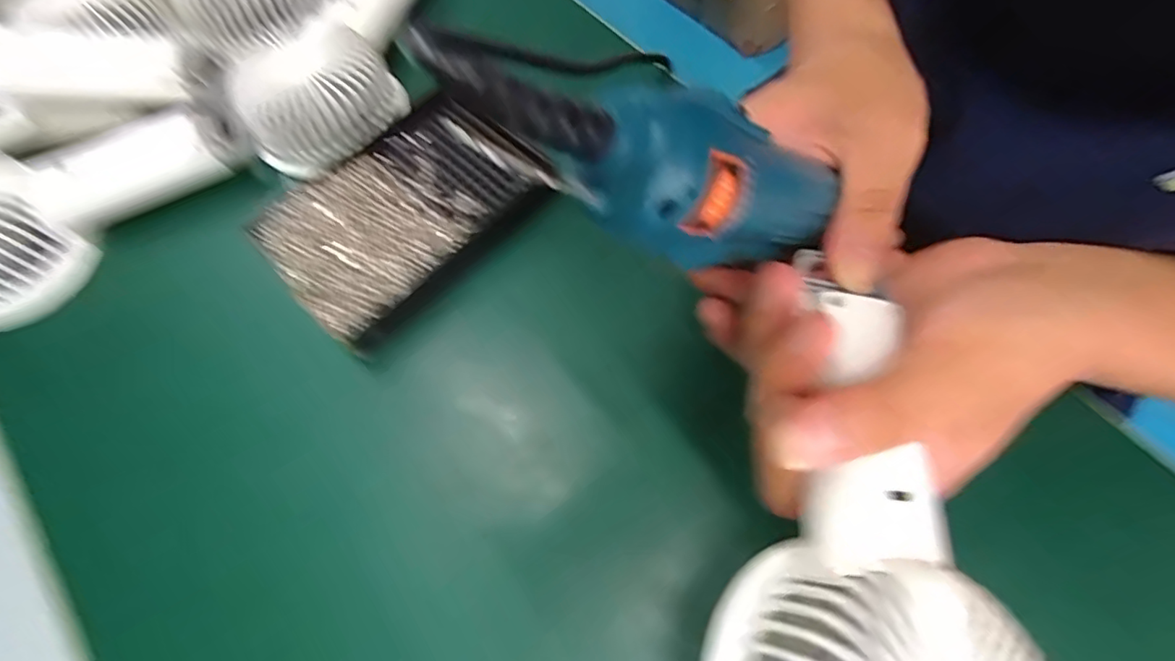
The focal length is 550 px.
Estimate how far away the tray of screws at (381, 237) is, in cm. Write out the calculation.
Edges: (297, 303), (503, 129)
Real size ≈ 14.0 cm
Apparent size = √((503 − 297)² + (303 − 129)²) = 270 px
Depth = focal length × real size / apparent size = 550 × 14.0 / 270 = 28.5 cm
